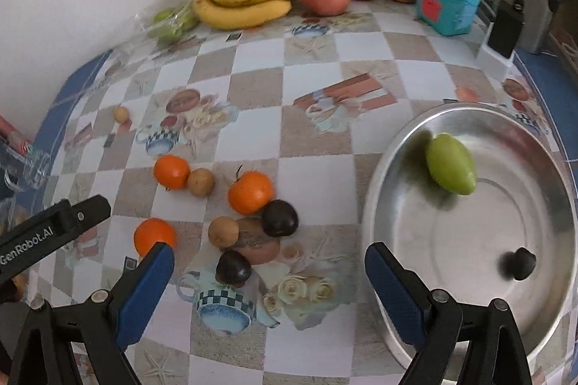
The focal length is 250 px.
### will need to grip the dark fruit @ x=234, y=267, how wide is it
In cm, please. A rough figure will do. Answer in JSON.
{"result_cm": 3}

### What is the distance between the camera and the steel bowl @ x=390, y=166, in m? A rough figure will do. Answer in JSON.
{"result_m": 0.16}

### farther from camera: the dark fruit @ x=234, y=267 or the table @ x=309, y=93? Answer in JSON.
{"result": "table"}

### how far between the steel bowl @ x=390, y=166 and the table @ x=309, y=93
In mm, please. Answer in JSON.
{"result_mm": 121}

